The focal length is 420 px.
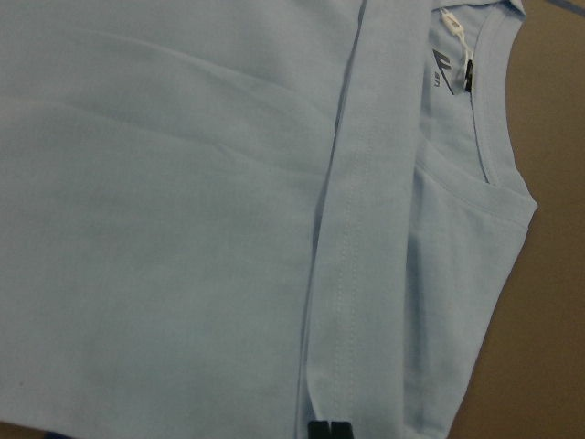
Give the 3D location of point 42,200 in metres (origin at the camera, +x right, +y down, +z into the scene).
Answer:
(-0.118, -0.008, 0.198)

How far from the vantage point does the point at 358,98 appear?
0.838 feet

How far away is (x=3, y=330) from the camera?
0.572 feet

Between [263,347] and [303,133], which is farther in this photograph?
[303,133]

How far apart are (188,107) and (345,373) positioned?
15.9 centimetres

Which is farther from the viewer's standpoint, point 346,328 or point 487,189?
point 487,189

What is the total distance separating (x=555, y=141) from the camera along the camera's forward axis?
27.5 cm

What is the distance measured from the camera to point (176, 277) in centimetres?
19.5

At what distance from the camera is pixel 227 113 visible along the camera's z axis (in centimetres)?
23.5

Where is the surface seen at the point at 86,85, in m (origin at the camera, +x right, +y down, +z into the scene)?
(-0.111, -0.071, 0.226)

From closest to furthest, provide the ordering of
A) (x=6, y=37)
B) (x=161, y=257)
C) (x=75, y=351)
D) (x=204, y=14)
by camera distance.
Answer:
(x=75, y=351)
(x=161, y=257)
(x=6, y=37)
(x=204, y=14)

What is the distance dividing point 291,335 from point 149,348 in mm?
62

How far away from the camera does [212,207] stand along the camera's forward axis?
0.696 feet

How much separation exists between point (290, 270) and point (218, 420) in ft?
0.24

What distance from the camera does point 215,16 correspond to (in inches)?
10.28

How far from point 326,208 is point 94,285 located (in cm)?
11.6

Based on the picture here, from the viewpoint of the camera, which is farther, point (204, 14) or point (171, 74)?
point (204, 14)

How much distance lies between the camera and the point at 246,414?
17.8 centimetres

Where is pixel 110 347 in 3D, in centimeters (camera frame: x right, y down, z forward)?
(-7.8, 5.5, 17.9)

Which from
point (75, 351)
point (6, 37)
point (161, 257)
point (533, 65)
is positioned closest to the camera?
point (75, 351)

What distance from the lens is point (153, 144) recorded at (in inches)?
8.65

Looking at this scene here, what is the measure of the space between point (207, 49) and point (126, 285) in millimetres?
145

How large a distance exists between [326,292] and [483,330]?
85mm
